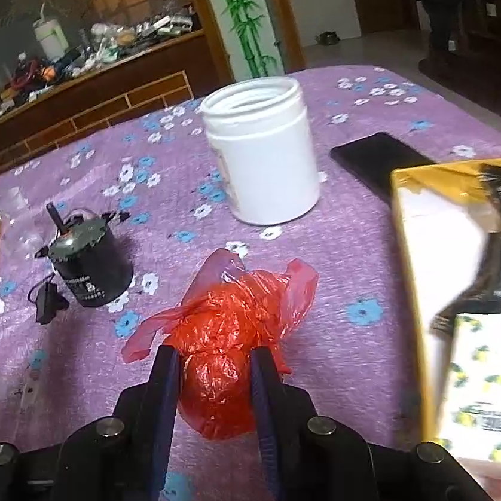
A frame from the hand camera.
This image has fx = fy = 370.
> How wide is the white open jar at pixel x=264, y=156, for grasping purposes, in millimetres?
Roughly 79 mm.
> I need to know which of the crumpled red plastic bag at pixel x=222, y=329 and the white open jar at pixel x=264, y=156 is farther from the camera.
The white open jar.
